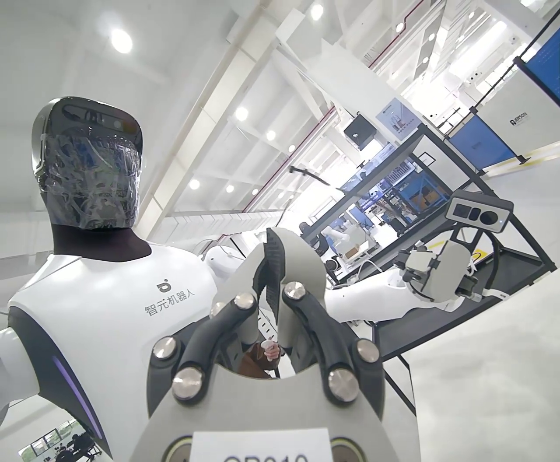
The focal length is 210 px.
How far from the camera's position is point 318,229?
0.932 meters

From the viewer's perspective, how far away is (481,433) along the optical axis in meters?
0.254

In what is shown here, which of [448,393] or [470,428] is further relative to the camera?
[448,393]

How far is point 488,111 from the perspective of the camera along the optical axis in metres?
1.974

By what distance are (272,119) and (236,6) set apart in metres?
1.824

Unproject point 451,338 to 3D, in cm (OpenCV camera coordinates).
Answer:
(40.6, 24.4, 45.2)

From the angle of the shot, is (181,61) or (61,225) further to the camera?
(181,61)

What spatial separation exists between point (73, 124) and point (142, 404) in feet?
1.308

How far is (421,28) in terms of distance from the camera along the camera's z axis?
3.336 metres

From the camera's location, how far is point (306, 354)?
73mm

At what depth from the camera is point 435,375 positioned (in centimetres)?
39.6

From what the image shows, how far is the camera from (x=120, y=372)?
244 millimetres

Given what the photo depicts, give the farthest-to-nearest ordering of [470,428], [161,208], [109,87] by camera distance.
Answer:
[161,208]
[109,87]
[470,428]

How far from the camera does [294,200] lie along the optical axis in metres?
5.580

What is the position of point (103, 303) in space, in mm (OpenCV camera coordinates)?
(-216, 93, 264)

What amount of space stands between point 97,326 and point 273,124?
455.6 centimetres

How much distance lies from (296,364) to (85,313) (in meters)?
0.295

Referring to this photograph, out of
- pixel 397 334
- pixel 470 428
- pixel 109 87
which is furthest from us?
pixel 109 87

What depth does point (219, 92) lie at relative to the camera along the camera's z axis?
2.911 m

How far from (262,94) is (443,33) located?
3734 millimetres

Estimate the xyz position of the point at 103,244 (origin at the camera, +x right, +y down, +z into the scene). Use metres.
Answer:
(-0.265, 0.022, 0.326)

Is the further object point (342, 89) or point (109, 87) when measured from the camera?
point (342, 89)

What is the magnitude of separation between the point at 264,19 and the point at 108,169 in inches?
136.06
